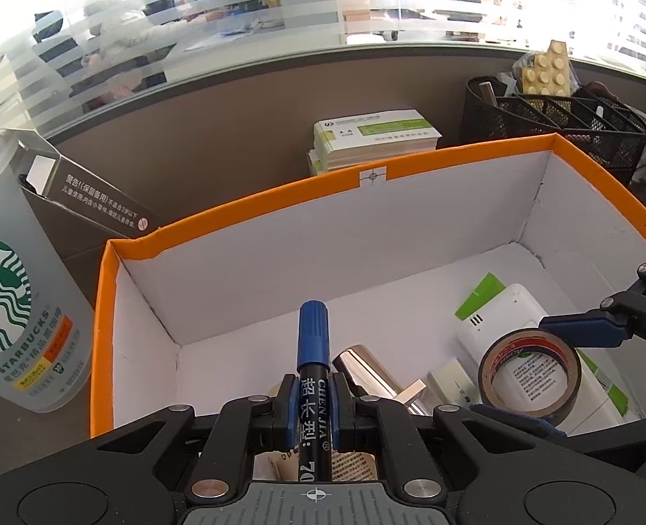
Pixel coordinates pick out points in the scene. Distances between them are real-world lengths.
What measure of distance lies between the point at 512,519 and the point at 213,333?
0.221 m

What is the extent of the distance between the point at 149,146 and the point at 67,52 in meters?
0.117

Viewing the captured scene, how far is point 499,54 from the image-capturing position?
0.269 meters

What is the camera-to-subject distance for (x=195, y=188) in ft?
1.021

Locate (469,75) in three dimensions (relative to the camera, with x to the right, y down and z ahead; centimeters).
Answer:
(13.4, -17.5, 28.2)

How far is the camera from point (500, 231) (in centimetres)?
25.4

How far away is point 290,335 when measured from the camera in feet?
0.772

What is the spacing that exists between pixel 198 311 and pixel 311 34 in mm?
225

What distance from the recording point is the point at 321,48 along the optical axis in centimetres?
25.7

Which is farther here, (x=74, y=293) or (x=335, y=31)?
(x=335, y=31)

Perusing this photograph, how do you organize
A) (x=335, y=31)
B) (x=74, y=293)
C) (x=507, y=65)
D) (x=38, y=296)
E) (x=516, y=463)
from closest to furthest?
(x=516, y=463), (x=38, y=296), (x=74, y=293), (x=335, y=31), (x=507, y=65)

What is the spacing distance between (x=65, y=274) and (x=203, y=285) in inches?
4.75

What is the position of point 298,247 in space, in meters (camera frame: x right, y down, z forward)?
(-0.013, -0.009, 0.202)

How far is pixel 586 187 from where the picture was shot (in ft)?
0.617

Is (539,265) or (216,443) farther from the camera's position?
(539,265)

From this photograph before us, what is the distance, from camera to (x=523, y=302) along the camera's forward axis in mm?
194

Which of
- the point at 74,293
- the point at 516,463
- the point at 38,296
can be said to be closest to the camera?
the point at 516,463

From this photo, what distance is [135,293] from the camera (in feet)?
0.583

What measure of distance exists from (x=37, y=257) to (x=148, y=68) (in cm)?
16.6

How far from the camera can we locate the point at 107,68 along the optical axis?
0.221 m

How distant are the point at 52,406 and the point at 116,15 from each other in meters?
0.301

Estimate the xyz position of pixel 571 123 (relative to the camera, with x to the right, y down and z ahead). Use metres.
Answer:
(0.214, -0.126, 0.243)
